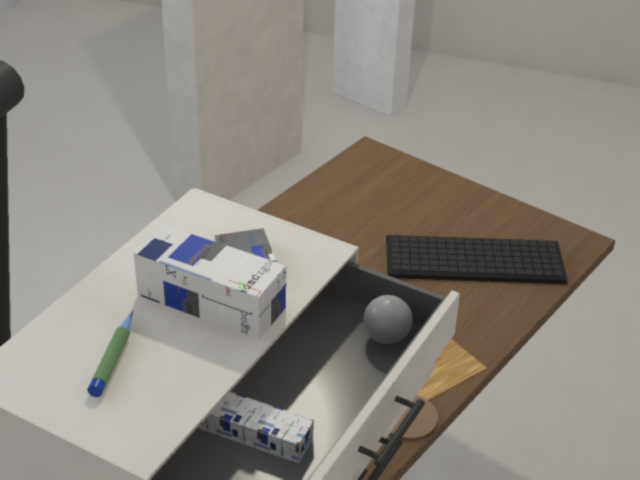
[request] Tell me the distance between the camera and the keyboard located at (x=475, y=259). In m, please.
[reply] approx. 2.17 metres
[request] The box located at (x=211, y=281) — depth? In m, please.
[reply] approx. 1.33 metres
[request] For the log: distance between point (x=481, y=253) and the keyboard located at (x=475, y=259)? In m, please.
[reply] approx. 0.02 metres
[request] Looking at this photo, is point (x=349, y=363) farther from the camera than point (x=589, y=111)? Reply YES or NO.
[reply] NO
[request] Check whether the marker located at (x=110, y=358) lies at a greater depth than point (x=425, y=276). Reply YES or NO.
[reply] NO
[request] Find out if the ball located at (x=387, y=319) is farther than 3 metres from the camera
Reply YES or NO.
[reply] NO
